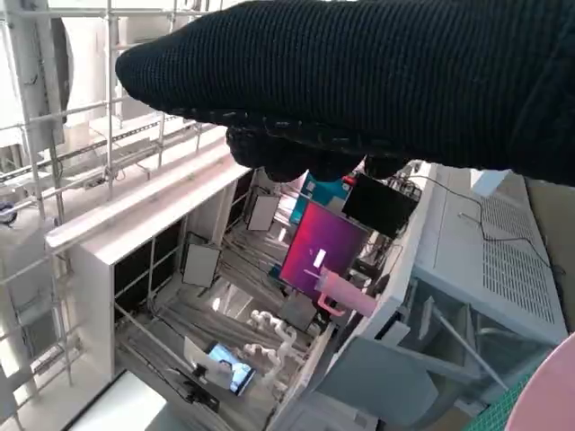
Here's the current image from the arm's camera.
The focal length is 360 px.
**Question:** Range to the surface at (x=174, y=58) in mm? A rough figure will do. Don't use digits.
**Answer:** seventy-eight millimetres

**Question:** Report the depth value at the surface at (x=341, y=45). (in mm) A rough figure will do. Don't use digits.
**Answer:** sixty-four millimetres

**Question:** Find the glove and give the pixel.
**Answer:** (x=377, y=81)

